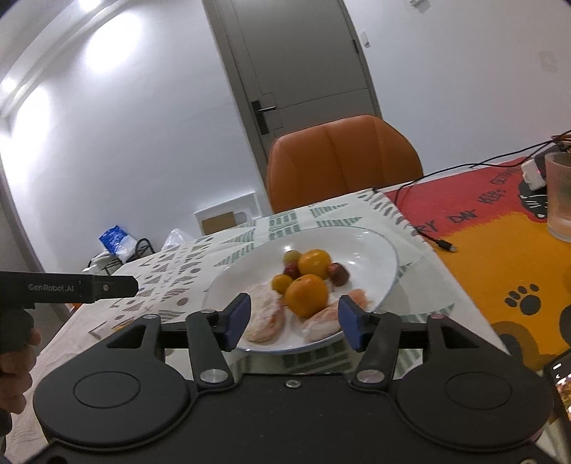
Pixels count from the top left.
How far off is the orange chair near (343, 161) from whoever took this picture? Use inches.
31.2
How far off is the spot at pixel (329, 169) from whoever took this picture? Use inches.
31.0
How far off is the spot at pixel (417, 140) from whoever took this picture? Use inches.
48.2
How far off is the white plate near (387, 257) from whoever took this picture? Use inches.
9.8
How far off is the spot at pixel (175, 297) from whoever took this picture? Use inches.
13.9
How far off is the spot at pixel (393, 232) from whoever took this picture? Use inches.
13.1
